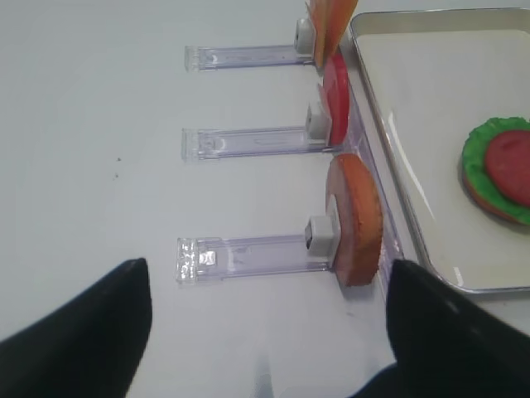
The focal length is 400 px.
Query: How far forward must the end effector still travel before its fingertips come level with the rack bun at (358, 217)?
[A] 23.3 in
[B] 10.8 in
[C] 5.0 in
[D] 2.3 in
Result: [C] 5.0 in
Query: Please report the left/right offset of the rack bun at (358, 217) from the gripper.
[A] right 2.3 in
[B] left 2.3 in
Result: [A] right 2.3 in
